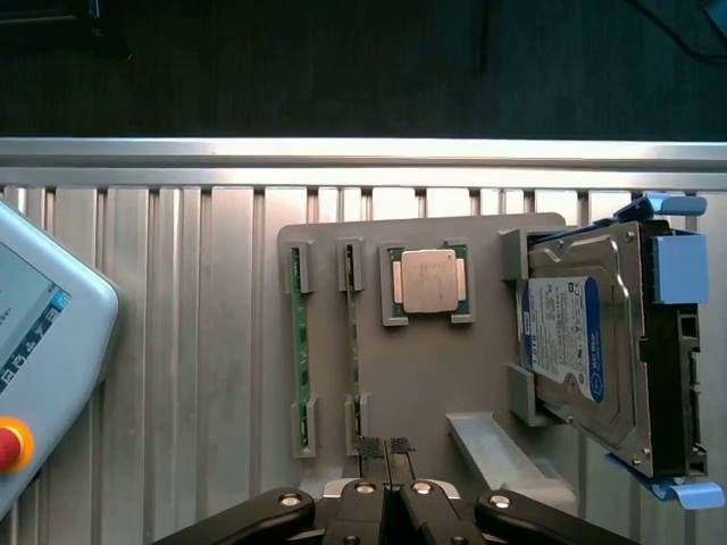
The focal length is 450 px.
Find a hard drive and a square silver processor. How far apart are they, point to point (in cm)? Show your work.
Hard drive: pixel (607, 307), depth ≈ 19.6 cm
Square silver processor: pixel (427, 269), depth ≈ 30.8 cm
Gap in the image plane ≈ 6.6 cm
Depth gap = 30.8 − 19.6 = 11.2 cm
Straight-line distance = √(gap in the image plane² + depth gap²) = √(6.6² + 11.2²) = 13.0 cm
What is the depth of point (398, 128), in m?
1.194
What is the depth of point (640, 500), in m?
0.326
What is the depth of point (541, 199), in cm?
32.9
